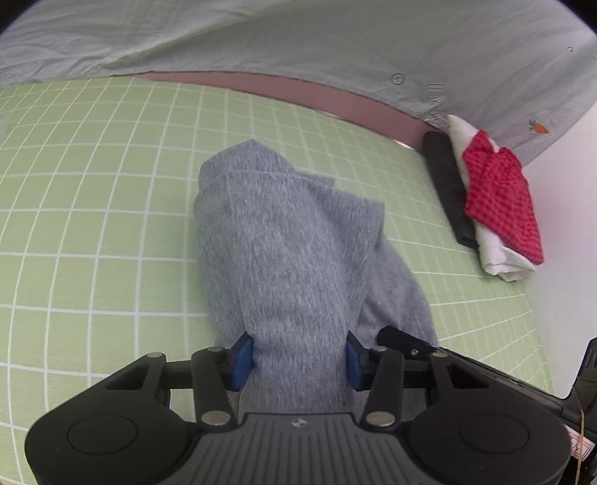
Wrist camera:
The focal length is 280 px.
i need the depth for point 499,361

Approximately 36.0 cm

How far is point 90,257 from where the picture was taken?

Approximately 18.1 cm

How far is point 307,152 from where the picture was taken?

Approximately 36.1 cm

